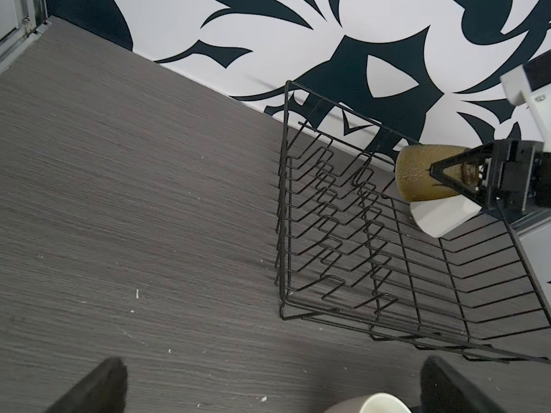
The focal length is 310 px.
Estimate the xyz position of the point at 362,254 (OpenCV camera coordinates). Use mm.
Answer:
(148, 76, 522)

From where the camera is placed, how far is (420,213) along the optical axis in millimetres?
587

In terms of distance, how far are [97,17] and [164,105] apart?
0.639 feet

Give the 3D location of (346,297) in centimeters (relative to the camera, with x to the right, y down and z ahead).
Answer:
(10.7, 12.8, 46.1)

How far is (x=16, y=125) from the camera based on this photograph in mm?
368

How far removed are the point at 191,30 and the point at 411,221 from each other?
1.778ft

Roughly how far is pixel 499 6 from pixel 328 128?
33.0cm

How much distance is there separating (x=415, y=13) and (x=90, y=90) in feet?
1.704

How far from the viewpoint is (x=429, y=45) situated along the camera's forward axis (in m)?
0.529

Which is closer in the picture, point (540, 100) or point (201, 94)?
point (540, 100)

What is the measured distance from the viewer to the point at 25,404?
255 millimetres

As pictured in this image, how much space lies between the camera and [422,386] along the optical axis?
0.088m

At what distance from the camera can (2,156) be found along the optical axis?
0.343m

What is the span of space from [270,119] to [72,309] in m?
0.438

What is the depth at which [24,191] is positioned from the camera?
0.336 meters

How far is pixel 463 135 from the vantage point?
2.185 ft

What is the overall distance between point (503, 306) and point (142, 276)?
688mm

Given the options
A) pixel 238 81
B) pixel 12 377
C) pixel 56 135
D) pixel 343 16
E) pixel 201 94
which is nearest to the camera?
pixel 12 377

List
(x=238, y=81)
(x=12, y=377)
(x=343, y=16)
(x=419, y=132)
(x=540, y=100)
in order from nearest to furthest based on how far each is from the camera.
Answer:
(x=12, y=377) → (x=540, y=100) → (x=343, y=16) → (x=238, y=81) → (x=419, y=132)

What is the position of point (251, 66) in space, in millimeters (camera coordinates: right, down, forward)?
(-45, -246, 566)

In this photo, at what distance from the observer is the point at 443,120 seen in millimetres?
640

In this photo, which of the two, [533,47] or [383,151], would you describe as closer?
[533,47]

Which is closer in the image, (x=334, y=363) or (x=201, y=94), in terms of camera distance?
(x=334, y=363)
